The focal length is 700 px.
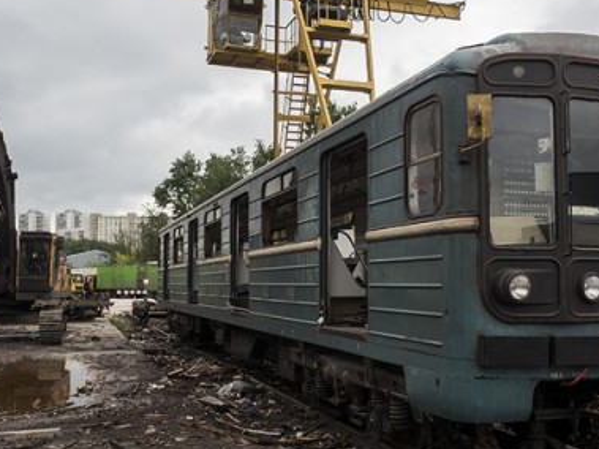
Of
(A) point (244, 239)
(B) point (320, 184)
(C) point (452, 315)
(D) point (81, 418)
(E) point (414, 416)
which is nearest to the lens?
(C) point (452, 315)

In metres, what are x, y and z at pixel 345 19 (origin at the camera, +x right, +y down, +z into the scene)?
(1.03, -4.58, 15.98)

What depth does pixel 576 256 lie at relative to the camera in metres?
4.63

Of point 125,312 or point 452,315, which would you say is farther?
point 125,312

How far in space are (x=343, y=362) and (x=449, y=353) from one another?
224cm

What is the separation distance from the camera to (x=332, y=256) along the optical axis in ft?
23.6

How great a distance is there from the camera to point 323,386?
7697mm

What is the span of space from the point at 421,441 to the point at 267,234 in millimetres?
3831

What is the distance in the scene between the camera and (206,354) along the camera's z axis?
46.2ft

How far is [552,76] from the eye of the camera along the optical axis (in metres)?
4.78

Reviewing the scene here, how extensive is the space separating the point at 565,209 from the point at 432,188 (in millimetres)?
892

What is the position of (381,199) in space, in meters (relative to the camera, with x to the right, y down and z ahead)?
(0.66, -0.19, 5.66)

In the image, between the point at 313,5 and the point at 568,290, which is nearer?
the point at 568,290

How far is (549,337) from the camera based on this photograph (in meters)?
4.44

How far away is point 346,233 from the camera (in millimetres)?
7412

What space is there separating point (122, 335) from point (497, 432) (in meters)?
16.0

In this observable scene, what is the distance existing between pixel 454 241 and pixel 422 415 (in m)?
1.63

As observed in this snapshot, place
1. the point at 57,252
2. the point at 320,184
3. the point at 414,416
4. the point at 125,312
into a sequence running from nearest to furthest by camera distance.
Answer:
1. the point at 414,416
2. the point at 320,184
3. the point at 57,252
4. the point at 125,312

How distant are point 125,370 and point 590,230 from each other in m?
9.68

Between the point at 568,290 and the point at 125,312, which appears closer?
the point at 568,290

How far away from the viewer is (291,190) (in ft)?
26.8

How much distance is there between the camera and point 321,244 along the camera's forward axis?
6.93 m

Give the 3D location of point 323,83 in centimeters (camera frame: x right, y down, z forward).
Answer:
(53, -314, 1582)
